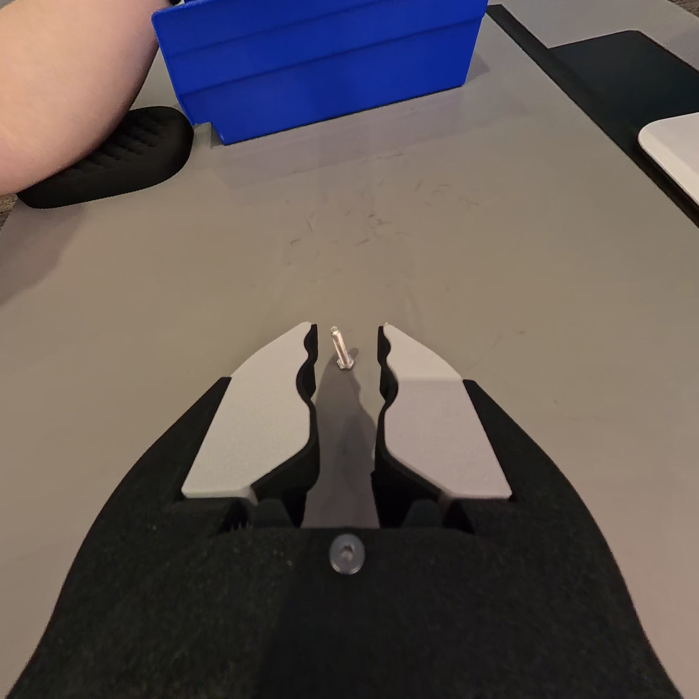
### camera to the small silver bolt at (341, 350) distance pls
I'd estimate 0.175 m.

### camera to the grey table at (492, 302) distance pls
I'd estimate 0.196 m.

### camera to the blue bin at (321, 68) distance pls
I'd estimate 0.271 m.

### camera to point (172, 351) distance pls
I'd estimate 0.209 m.

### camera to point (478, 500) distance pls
I'd estimate 0.061 m.

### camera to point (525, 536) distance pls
I'd estimate 0.055 m.

